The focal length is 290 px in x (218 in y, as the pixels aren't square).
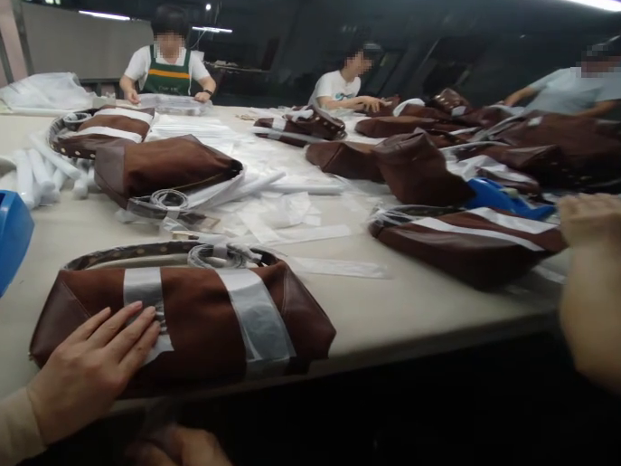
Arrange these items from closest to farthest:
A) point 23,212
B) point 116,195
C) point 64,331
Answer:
1. point 64,331
2. point 23,212
3. point 116,195

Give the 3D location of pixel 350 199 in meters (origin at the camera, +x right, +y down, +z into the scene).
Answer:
(0.098, -0.124, 0.907)

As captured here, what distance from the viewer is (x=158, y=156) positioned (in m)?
0.527

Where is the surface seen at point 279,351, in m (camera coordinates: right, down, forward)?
(-0.033, 0.164, 0.326)

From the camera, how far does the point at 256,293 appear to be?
1.186 feet

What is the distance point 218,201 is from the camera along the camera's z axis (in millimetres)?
612

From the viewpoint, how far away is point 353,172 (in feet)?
3.402

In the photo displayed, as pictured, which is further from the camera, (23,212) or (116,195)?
(116,195)

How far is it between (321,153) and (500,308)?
0.680m

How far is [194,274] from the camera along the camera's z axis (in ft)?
1.145

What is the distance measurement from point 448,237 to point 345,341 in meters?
0.343

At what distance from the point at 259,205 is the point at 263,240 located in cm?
15.8

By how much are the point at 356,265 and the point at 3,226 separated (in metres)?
0.599

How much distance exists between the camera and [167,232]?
0.463m

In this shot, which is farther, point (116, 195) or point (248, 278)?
point (116, 195)

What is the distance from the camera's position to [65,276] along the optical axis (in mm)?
282

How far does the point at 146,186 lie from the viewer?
1.612ft

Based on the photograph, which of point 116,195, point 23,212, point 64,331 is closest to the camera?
point 64,331

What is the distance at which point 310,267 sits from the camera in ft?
1.855

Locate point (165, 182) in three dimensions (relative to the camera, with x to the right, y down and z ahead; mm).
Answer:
(-274, -136, 527)

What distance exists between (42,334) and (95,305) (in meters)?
0.063

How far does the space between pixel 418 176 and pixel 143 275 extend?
0.809 m
